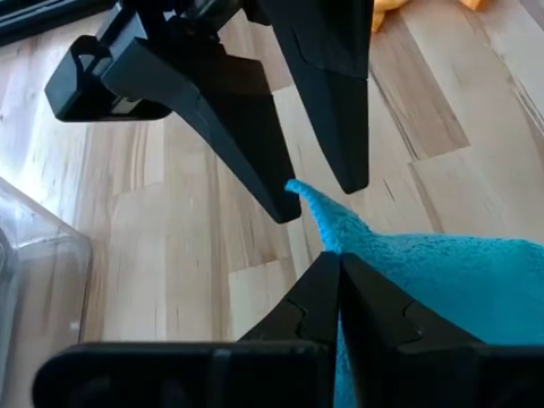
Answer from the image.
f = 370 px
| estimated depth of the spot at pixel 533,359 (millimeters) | 32 |
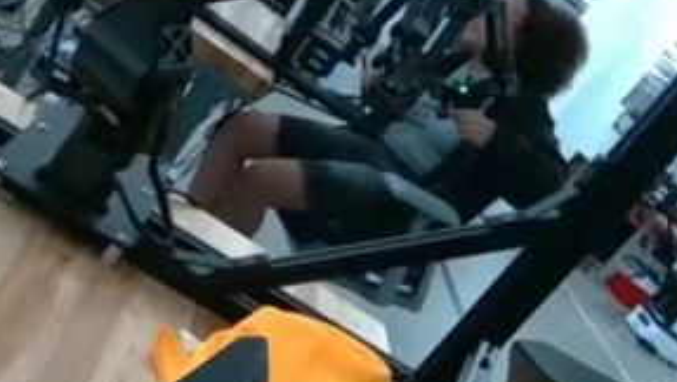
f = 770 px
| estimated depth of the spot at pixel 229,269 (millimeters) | 650 |
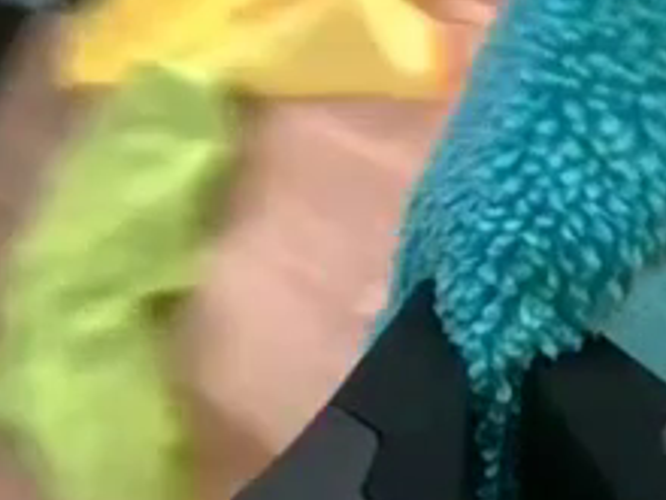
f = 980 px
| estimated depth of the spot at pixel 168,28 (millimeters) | 544 |
